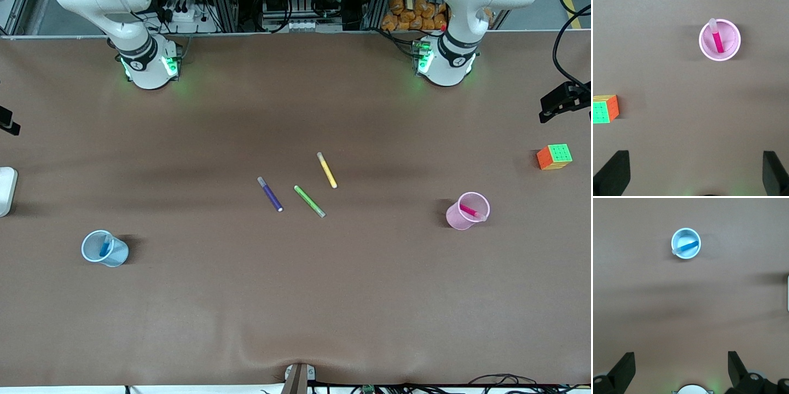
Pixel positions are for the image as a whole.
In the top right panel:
wrist image vertical delta from the gripper axis to the pink cup at (730,42):
Up: 4.6 inches
fingertip plane to the pink cup at (730,42):
16.6 inches
